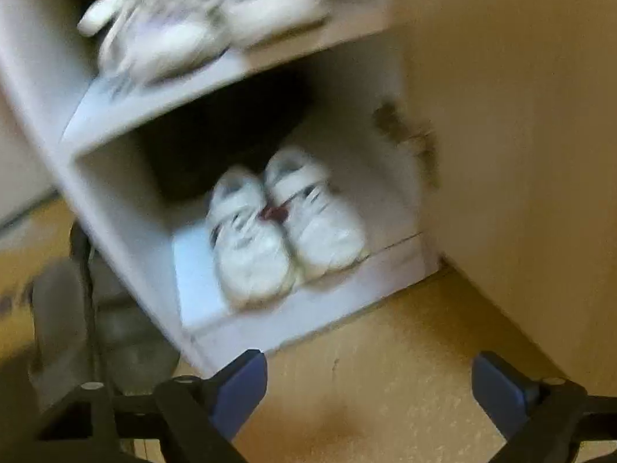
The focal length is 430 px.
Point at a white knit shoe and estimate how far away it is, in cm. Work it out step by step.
Location: (322, 226)
Endpoints: (283, 222), (340, 196)
Apparent span = √((340 - 283)² + (222 - 196)²) = 63 px
Actual span ≈ 6.1 cm
Distance from the camera = focal length × actual span / apparent span = 430 × 6.1 / 63 = 41.6 cm
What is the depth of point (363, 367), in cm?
42.3
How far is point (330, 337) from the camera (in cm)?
45.6
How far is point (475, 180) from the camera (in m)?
0.291
